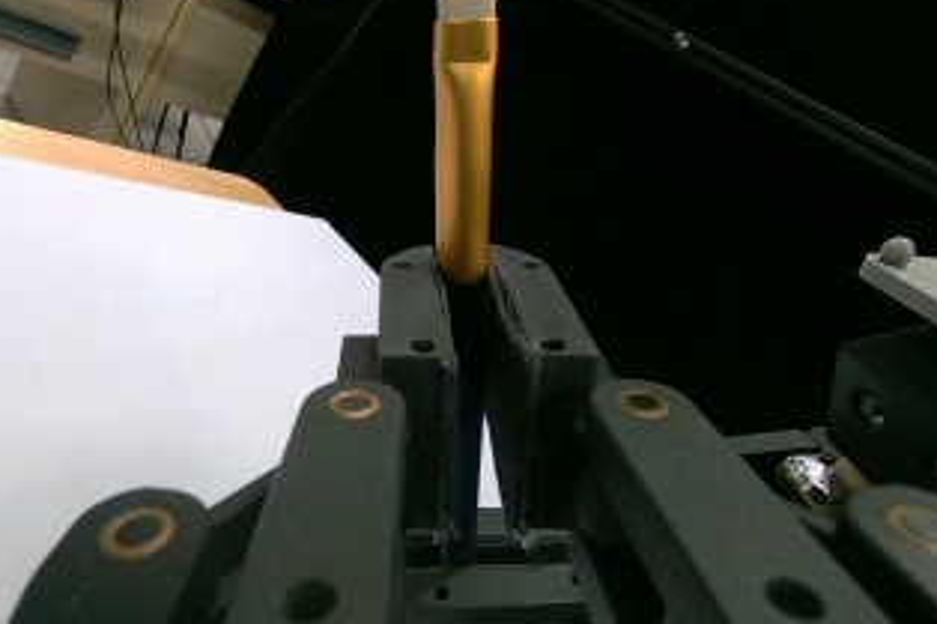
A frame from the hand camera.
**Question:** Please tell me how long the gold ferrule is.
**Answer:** about 3.9 centimeters

